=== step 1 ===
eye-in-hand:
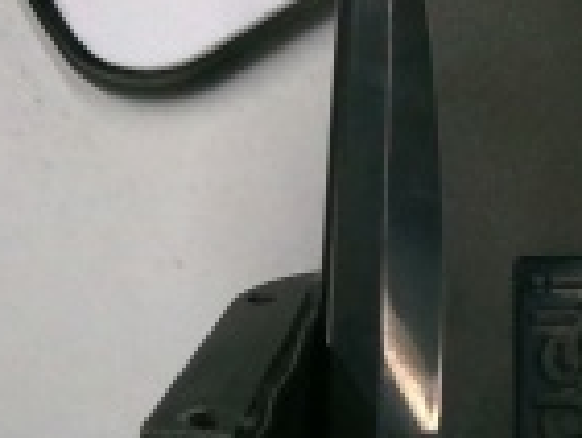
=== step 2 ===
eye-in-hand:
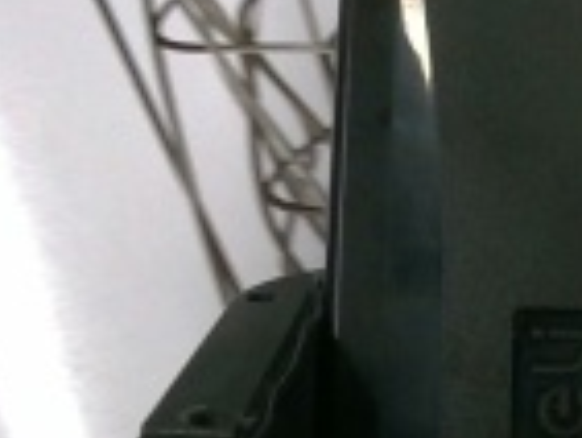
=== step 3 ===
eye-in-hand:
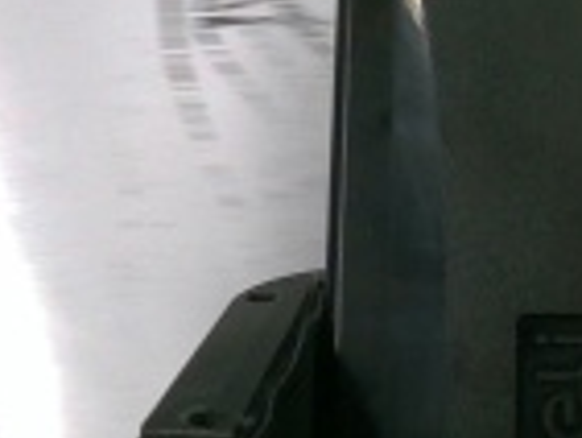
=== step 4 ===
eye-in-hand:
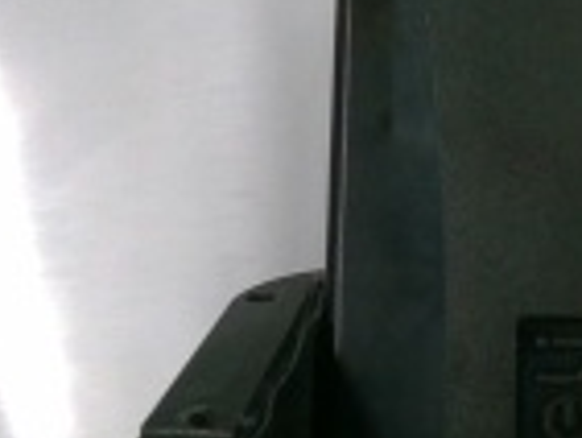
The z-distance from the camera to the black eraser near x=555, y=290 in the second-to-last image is 3 in.
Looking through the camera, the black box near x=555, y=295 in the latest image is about 3 in away.
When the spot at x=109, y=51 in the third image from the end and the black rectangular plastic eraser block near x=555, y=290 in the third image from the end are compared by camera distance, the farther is the spot at x=109, y=51 in the third image from the end.
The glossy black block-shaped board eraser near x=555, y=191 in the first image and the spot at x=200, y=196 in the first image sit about 3 in from each other.
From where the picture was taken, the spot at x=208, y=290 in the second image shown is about 5 in away.
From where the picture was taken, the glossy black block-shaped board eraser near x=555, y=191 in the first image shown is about 3 in away.
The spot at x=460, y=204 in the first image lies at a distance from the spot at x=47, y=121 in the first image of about 4 in.
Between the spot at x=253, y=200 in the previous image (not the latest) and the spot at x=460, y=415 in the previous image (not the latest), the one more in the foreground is the spot at x=460, y=415 in the previous image (not the latest).
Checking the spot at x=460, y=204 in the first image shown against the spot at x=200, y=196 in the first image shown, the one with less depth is the spot at x=460, y=204 in the first image shown.
